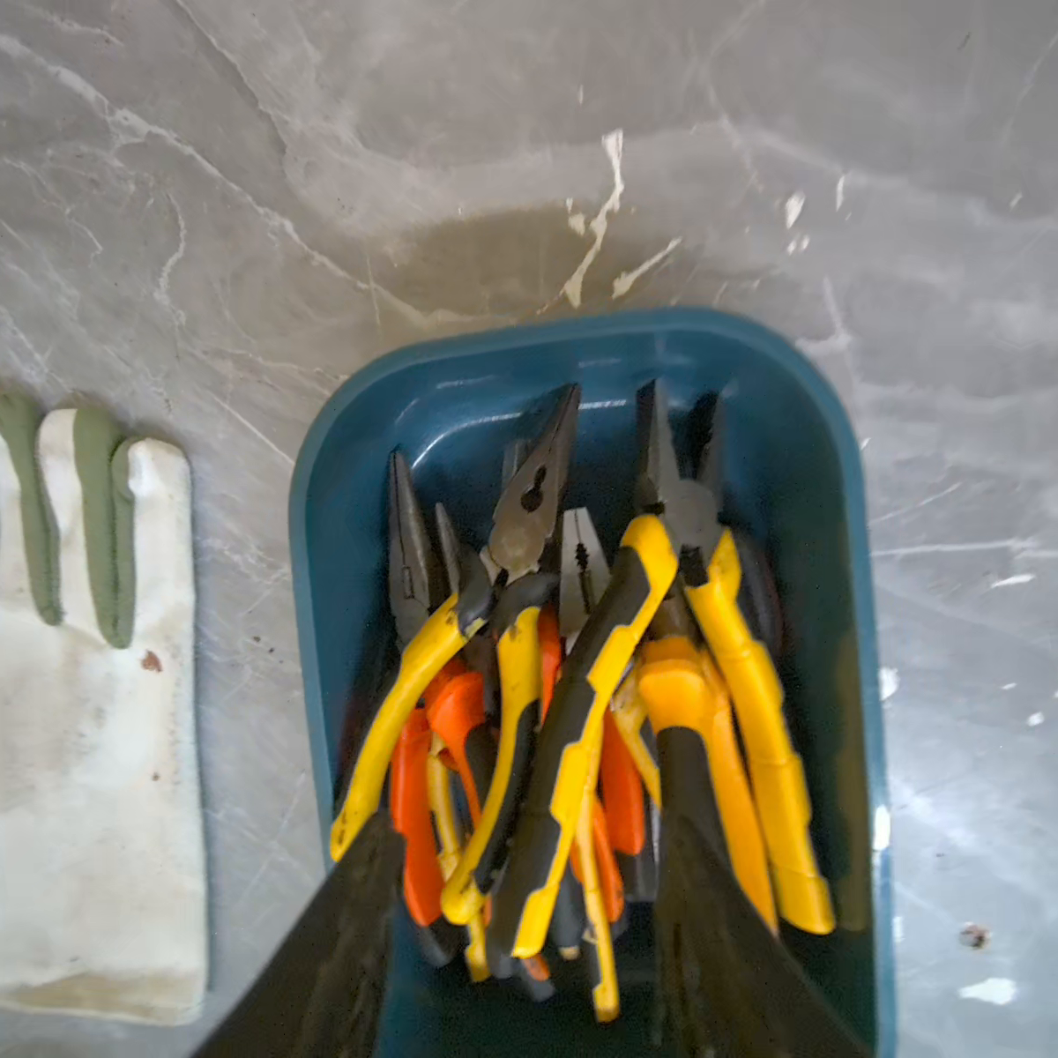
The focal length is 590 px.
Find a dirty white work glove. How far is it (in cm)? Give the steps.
Position in the image: (40, 519)
Endpoints: (35, 409), (58, 1011)
Size in the image = √((58 − 35)² + (1011 − 409)²) = 602 px
Actual size ≈ 25.2 cm
Distance from the camera = focal length × actual size ÷ size in the image = 590 × 25.2 ÷ 602 = 24.7 cm
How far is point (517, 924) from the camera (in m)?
0.15
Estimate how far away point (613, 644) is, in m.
0.17
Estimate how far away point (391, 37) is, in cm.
22.7
